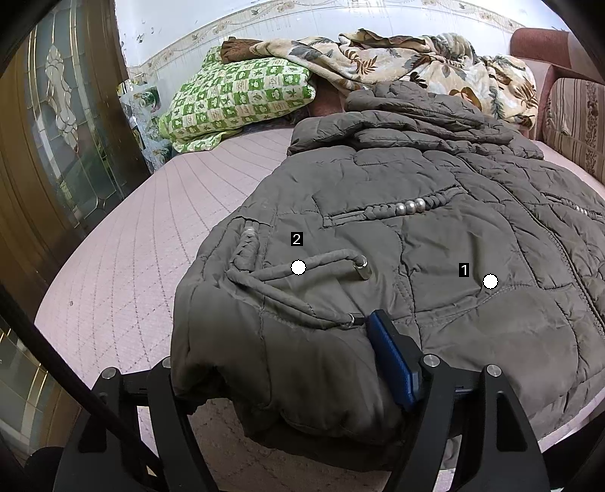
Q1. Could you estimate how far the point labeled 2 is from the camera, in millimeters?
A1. 128 mm from the camera.

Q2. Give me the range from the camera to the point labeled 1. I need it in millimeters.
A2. The camera is 98 mm from the point labeled 1.

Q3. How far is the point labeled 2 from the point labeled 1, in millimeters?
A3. Roughly 112 mm.

